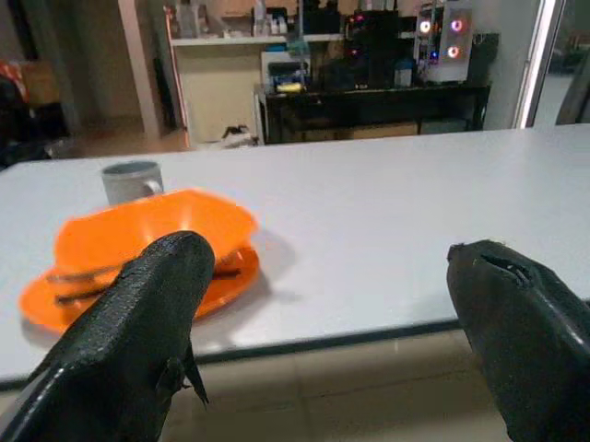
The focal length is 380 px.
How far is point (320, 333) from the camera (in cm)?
32.3
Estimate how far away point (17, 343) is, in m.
0.320
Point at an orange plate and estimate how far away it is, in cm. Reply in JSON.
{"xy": [224, 287], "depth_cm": 36.8}
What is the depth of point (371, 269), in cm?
40.8
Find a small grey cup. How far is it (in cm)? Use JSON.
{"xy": [129, 180], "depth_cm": 49.1}
